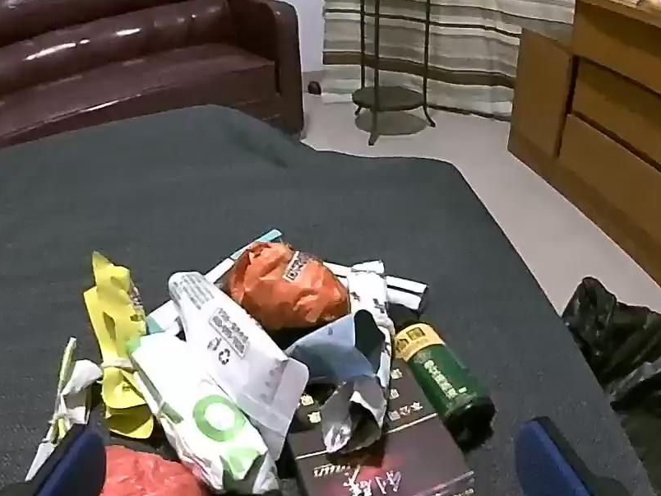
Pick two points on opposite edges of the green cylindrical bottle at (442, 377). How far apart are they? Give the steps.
Real size: about 5.3 cm
Edge pixels: (405, 325), (484, 434)
Size in pixels = sqrt((484 - 405)^2 + (434 - 325)^2) = 135 px
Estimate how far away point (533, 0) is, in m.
1.560
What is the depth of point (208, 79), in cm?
156.5
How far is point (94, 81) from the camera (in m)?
1.610
